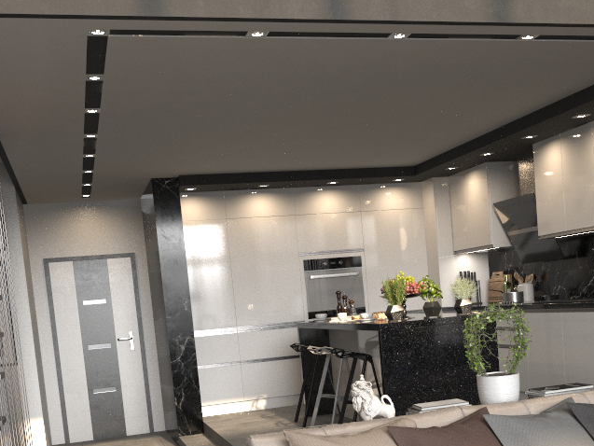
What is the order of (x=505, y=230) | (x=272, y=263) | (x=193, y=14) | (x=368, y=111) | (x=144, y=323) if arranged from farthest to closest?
(x=144, y=323) > (x=272, y=263) > (x=505, y=230) > (x=368, y=111) > (x=193, y=14)

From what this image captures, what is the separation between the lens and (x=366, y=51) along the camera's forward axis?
4590mm

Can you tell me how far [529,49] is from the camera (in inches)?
189

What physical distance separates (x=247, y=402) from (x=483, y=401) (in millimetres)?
4843

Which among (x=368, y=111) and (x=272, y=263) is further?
(x=272, y=263)

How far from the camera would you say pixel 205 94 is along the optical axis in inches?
205

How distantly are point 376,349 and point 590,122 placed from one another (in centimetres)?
243

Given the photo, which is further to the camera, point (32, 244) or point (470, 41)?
point (32, 244)

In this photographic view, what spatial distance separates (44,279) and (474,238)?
466cm

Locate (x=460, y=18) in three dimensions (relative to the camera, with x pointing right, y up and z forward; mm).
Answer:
(803, 982, 4215)

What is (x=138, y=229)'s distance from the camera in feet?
31.0

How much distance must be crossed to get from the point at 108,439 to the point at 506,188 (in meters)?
5.05

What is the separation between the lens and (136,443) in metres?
8.48

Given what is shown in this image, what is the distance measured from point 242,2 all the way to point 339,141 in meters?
3.18

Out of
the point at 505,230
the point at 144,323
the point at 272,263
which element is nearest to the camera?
the point at 505,230

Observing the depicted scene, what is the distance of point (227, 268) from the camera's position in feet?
28.1

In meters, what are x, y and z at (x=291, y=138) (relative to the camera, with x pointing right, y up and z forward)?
(-0.04, 0.65, 6.77)

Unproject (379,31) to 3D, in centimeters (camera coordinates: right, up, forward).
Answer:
(41, 93, 426)

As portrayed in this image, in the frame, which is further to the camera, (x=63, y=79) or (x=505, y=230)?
(x=505, y=230)

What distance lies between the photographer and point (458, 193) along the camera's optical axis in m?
8.77

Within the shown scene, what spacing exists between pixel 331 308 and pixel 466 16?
498cm

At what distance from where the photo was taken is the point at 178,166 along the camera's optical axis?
7618 millimetres

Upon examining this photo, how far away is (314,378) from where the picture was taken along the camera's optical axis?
23.1 feet
